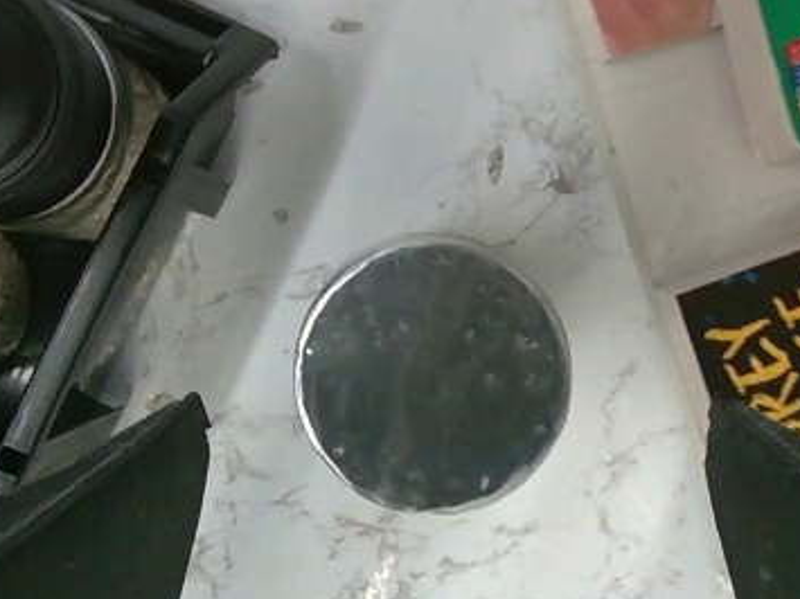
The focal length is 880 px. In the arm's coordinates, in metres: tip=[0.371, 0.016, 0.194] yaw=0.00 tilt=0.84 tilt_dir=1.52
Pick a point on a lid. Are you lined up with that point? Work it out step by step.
Lid: at (433, 374)
Spot straight below the gripper: (449, 402)
Error right in the image ≈ -0.003 m
Error up in the image ≈ 0.006 m
Image right, in the arm's axes = (cos(yaw), sin(yaw)) = (cos(0.00), sin(0.00)) = (1.000, 0.000)
Image up, in the arm's axes = (-sin(yaw), cos(yaw)) = (0.000, 1.000)
Move = error right × image right + error up × image up = -0.003 × (1.000, 0.000) + 0.006 × (0.000, 1.000) = (-0.003, 0.006) m
New position = tip + move = (0.371, 0.016) + (-0.003, 0.006) = (0.368, 0.022) m
Distance to move = √((-0.003)² + 0.006²) = 0.007 m
Lined up (within 0.02 m)? 0.007 < 0.02, so yes
